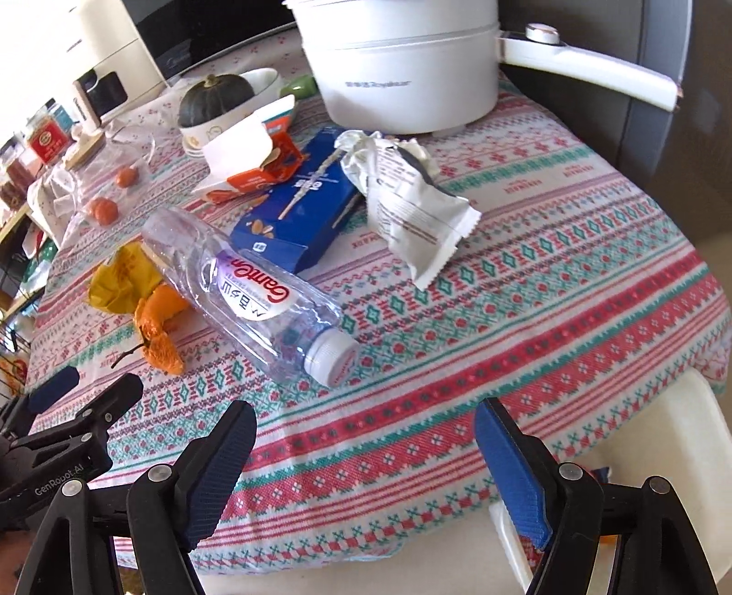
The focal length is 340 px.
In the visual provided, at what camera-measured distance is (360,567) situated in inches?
6.63

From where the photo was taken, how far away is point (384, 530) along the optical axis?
16.1cm

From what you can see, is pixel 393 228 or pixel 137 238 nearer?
pixel 393 228

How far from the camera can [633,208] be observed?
0.761 ft

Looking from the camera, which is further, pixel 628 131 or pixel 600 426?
pixel 628 131

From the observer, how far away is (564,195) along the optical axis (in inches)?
10.05

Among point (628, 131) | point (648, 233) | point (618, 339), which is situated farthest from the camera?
point (628, 131)

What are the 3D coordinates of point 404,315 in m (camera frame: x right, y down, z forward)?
(0.024, 0.004, 0.229)

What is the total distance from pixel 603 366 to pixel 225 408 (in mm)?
258

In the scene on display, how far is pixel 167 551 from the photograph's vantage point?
0.038 m

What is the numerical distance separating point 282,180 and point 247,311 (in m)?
0.155

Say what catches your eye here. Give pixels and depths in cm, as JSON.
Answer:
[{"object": "blue box", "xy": [298, 211], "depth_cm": 27.2}]

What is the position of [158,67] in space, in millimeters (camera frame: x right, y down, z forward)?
(-323, -372, 352)

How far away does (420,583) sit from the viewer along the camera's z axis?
158 millimetres

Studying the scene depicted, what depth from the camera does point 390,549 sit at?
16.5 cm

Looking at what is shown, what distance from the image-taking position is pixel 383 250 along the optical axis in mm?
263

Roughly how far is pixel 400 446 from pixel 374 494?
1.26 inches

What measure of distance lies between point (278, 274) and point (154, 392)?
0.162 m
